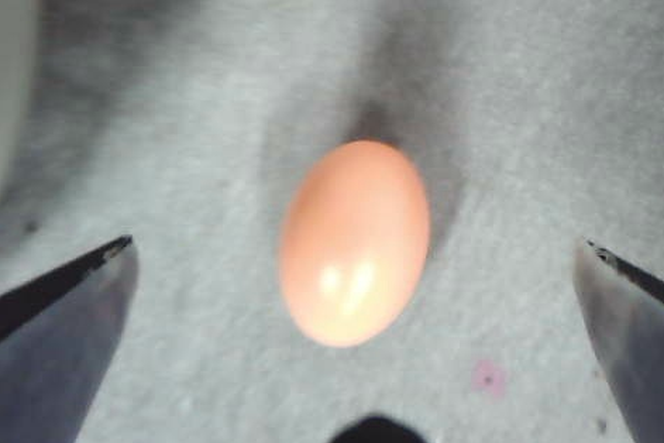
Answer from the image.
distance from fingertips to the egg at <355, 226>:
3.9 cm
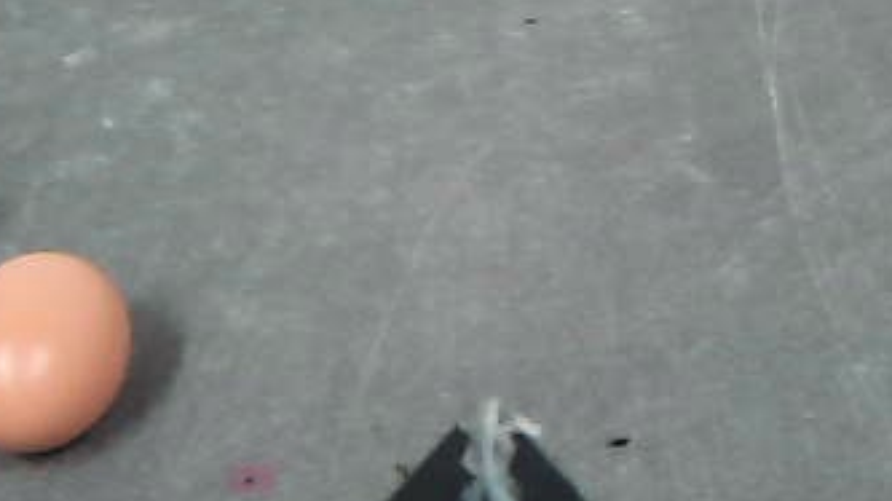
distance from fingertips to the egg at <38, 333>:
18.8 cm
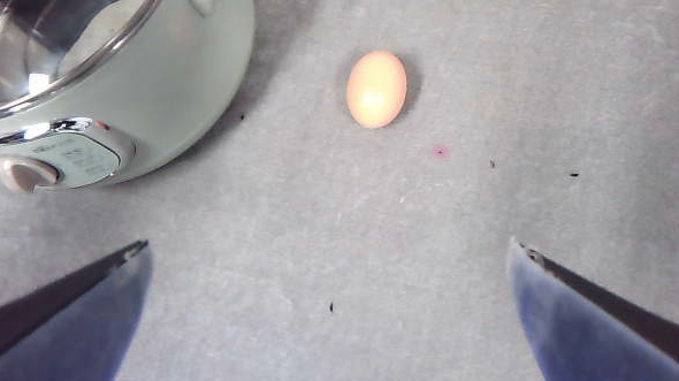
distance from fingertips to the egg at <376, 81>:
24.2 cm
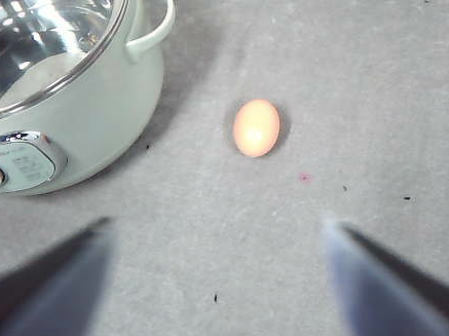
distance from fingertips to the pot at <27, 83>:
43.0 cm
